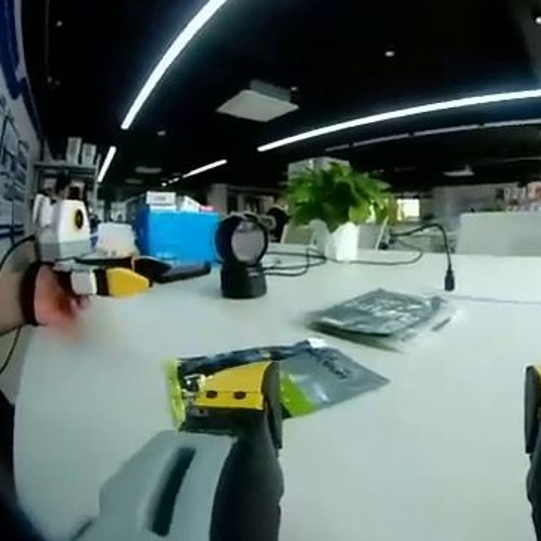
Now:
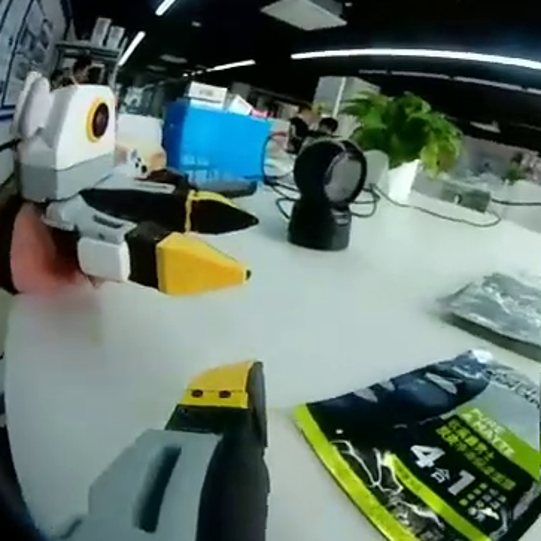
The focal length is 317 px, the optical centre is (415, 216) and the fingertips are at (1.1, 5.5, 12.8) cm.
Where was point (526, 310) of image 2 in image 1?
[383, 311]
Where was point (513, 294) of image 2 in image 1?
[379, 302]
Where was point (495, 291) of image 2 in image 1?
[364, 302]
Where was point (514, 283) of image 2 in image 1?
[391, 294]
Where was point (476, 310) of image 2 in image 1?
[330, 316]
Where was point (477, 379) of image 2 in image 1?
[290, 354]
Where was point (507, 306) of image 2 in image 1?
[368, 311]
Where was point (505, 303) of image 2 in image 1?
[368, 309]
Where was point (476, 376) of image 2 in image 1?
[292, 352]
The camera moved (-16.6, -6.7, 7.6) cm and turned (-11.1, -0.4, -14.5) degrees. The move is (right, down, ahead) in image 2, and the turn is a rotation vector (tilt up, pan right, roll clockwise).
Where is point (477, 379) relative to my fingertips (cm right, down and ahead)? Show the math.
In image 1: (290, 354)
Lens distortion: too large to triangulate
Estimated depth ≈ 18.8 cm
Right of the camera ≈ 4.1 cm
Down from the camera ≈ 10.8 cm
From the fingertips = (right, down, depth) - fingertips = (4.1, 10.8, 18.8) - (1.1, 5.5, 12.8) = (3.0, 5.3, 6.0) cm
If I closed now, would that point be between the fingertips? no
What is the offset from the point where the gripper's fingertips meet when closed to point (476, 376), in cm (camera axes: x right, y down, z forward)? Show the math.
In image 1: (292, 352)
Lens distortion: too large to triangulate
Estimated depth ≈ 19.2 cm
Right of the camera ≈ 4.1 cm
Down from the camera ≈ 10.8 cm
From the fingertips = (right, down, depth) - fingertips = (4.1, 10.8, 19.2) - (1.1, 5.5, 12.8) = (3.0, 5.3, 6.4) cm
If I closed now, would that point be between the fingertips? no
